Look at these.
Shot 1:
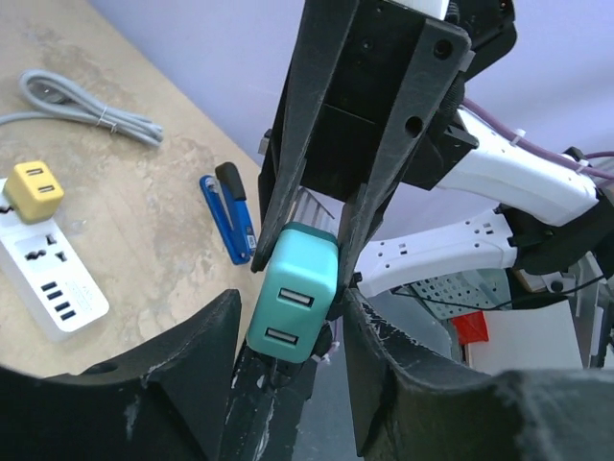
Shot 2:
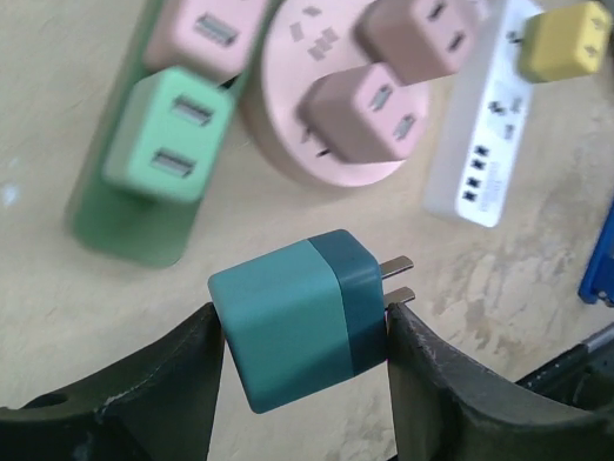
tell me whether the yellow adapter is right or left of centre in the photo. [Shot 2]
right
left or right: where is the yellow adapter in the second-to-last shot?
left
